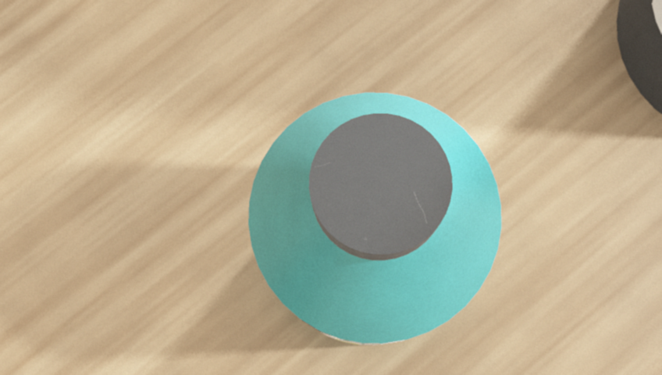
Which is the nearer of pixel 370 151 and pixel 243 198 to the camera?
pixel 370 151

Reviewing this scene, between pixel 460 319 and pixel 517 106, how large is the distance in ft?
0.274

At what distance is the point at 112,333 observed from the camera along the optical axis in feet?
1.090

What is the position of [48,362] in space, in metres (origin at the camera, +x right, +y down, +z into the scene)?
(-0.103, 0.064, 0.331)

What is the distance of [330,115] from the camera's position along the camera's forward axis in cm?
22.8

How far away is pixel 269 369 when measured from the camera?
0.329 m

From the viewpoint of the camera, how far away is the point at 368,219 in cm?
18.7

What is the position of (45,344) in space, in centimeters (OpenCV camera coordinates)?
(-10.5, 5.8, 33.2)

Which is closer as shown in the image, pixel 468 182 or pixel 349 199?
pixel 349 199

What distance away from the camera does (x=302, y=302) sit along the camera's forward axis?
224mm

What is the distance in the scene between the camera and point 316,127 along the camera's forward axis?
226 mm

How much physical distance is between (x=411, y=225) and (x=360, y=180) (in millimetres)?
14

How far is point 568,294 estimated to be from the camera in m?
0.332

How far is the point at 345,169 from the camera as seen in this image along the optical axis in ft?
0.619

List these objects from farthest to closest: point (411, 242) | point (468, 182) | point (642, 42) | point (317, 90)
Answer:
point (317, 90), point (642, 42), point (468, 182), point (411, 242)

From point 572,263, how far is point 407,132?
0.166 meters

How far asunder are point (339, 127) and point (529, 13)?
7.31 inches

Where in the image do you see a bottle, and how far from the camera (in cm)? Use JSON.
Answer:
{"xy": [375, 218], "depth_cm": 18.7}
